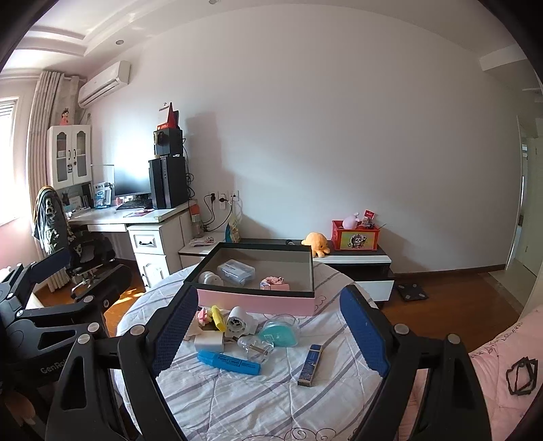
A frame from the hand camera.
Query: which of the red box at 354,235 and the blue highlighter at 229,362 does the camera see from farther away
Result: The red box
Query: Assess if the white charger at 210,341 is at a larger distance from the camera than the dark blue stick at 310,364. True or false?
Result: True
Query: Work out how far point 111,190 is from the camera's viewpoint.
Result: ~173.4 centimeters
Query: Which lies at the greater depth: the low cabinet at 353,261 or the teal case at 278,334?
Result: The low cabinet
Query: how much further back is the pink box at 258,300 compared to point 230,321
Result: ~5.7 centimeters
